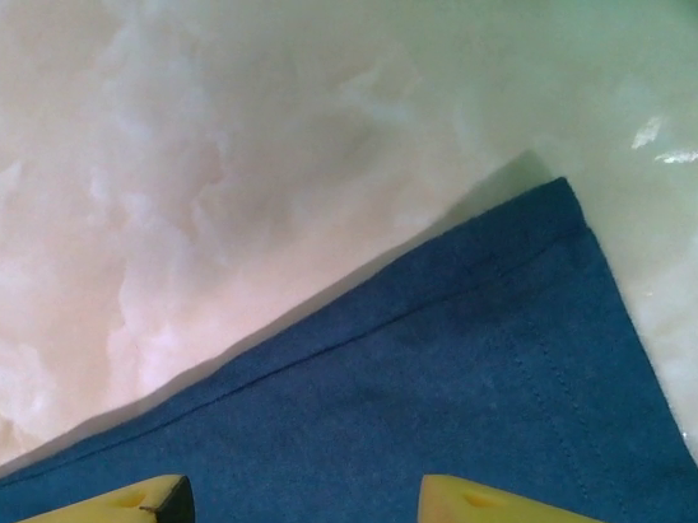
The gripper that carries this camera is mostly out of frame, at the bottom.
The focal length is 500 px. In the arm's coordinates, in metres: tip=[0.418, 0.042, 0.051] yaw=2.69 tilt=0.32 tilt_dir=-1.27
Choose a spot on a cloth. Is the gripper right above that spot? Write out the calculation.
Cloth: at (487, 362)
Where the gripper would land: (336, 414)
Gap right in the picture ≈ 0.036 m
Gap up in the picture ≈ 0.017 m
Picture right, in the arm's axes = (cos(yaw), sin(yaw)) = (cos(2.69), sin(2.69)) = (-0.900, 0.436)
Picture up, in the arm's axes = (-sin(yaw), cos(yaw)) = (-0.436, -0.900)
Move = gap right × picture right + gap up × picture up = 0.036 × (-0.900, 0.436) + 0.017 × (-0.436, -0.900) = (-0.040, 0.000) m
Target = tip + move = (0.418, 0.042) + (-0.040, 0.000) = (0.378, 0.042) m
Length of the move = √((-0.040)² + 0.000²) = 0.040 m
Lined up (within 0.02 m)? 0.040 ≥ 0.02, so no
